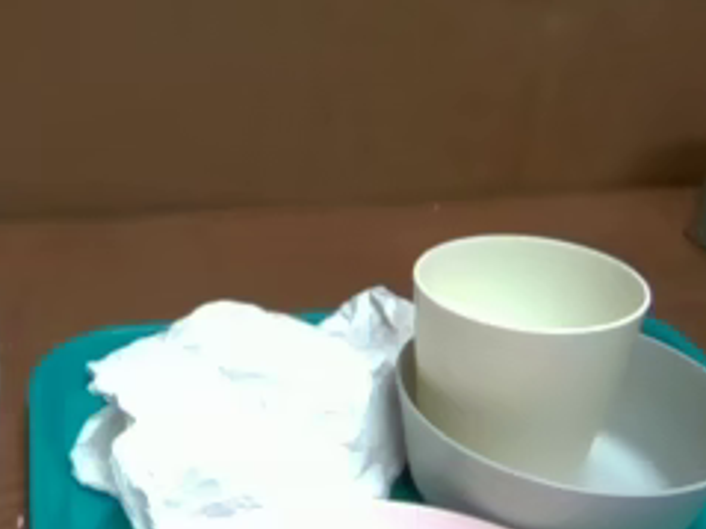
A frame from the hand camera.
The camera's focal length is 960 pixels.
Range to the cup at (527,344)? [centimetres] 32.6 cm
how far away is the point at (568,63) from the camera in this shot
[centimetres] 66.2 cm
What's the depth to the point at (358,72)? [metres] 0.621 m
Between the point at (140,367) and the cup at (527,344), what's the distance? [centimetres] 14.3 cm
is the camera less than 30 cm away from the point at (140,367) No
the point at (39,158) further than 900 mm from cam No
